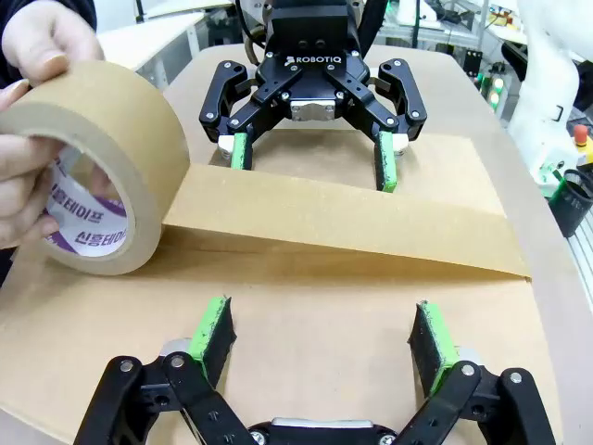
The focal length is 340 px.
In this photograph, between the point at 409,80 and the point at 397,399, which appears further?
the point at 409,80

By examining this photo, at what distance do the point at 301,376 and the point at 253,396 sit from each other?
0.02m

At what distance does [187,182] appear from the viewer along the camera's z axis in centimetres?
16.8

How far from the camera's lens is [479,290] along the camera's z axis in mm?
159

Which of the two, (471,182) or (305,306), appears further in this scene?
(471,182)

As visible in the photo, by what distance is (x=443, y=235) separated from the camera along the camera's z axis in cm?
17.4

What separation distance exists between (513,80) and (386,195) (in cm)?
204.3

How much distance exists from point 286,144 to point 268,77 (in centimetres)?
5.4

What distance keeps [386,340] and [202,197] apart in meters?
0.11

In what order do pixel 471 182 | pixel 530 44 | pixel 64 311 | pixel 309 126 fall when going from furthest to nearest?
pixel 530 44, pixel 309 126, pixel 471 182, pixel 64 311

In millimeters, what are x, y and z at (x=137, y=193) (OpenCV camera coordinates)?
(-71, -15, 138)

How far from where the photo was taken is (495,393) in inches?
3.31

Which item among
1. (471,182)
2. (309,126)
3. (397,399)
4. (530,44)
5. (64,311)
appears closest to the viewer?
(397,399)

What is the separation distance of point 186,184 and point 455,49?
1.74m

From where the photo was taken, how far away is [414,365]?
0.429 ft

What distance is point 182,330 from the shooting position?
147 millimetres

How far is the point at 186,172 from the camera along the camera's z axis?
0.17 m

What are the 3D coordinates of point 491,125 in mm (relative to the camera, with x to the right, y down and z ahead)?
(308, -161, 455)

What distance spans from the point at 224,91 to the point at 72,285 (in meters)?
0.16

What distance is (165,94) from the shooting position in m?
0.56

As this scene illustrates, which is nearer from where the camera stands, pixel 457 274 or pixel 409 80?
pixel 457 274

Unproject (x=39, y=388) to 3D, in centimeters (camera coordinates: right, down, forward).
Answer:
(-13.4, 8.4, 12.3)

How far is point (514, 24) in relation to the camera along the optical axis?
1.20 metres
